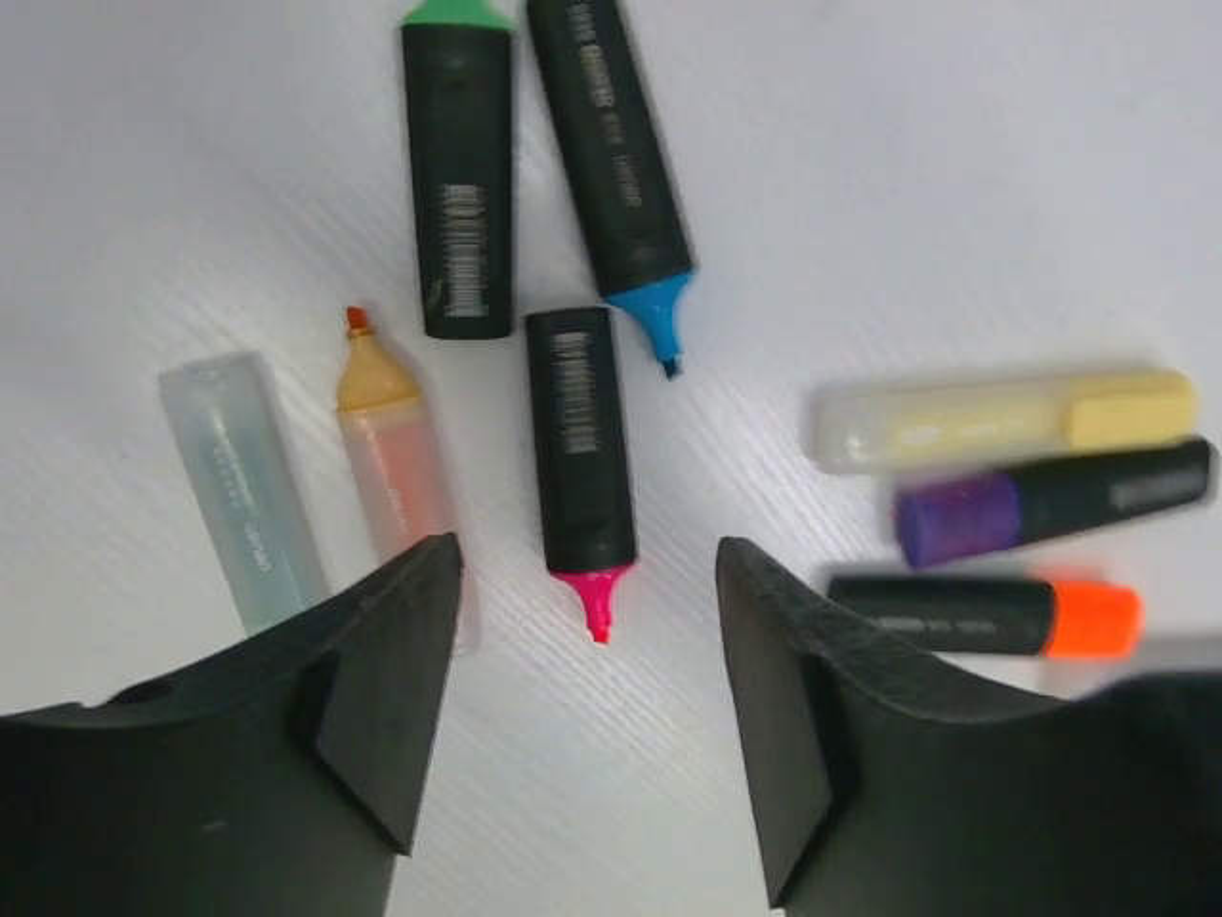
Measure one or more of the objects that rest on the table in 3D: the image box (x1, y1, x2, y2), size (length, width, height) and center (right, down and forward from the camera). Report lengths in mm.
- pink highlighter: [527, 308, 638, 644]; [92, 25, 16]; [-7, 6, 205] mm
- yellow highlighter: [813, 371, 1199, 474]; [109, 21, 16]; [115, -11, 215] mm

